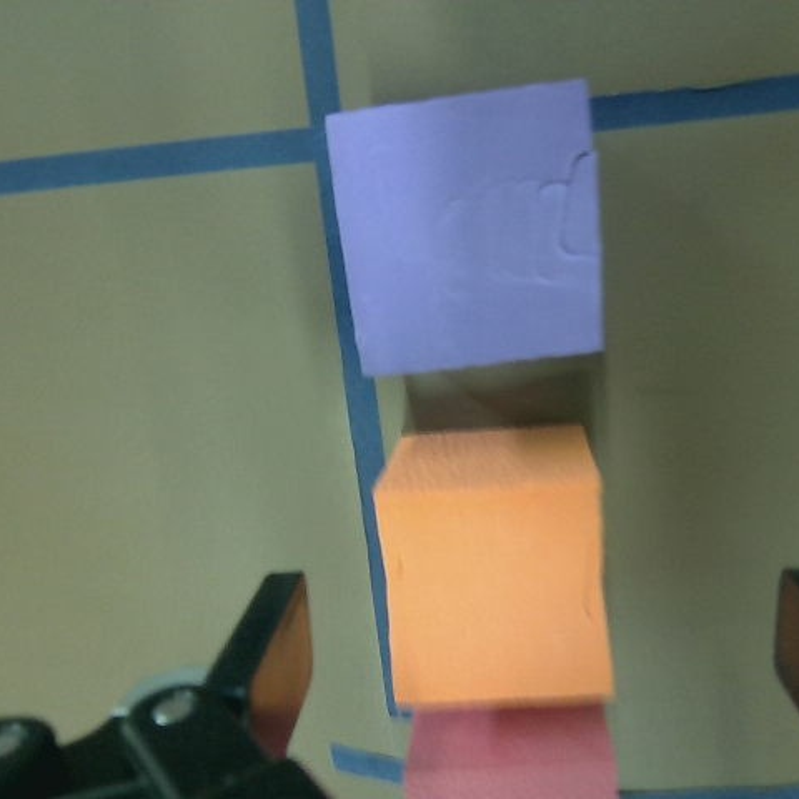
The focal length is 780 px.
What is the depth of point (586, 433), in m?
0.251
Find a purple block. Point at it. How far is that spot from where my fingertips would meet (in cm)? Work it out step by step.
Where the fingertips would meet: at (542, 585), depth ~ 15.9 cm
Purple block: at (466, 195), depth ~ 17.8 cm
Forward = object depth - fingertip depth = 17.8 - 15.9 = 1.9 cm
Right of the fingertips ~ -1.6 cm
Down from the fingertips ~ -8.5 cm
Total distance = sqrt(forward**2 + right**2 + down**2) = sqrt(1.9**2 + (-1.6)**2 + (-8.5)**2) = 8.9 cm
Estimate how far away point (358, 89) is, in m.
0.231
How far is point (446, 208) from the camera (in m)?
0.179
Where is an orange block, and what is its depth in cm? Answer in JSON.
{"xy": [490, 515], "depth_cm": 19.9}
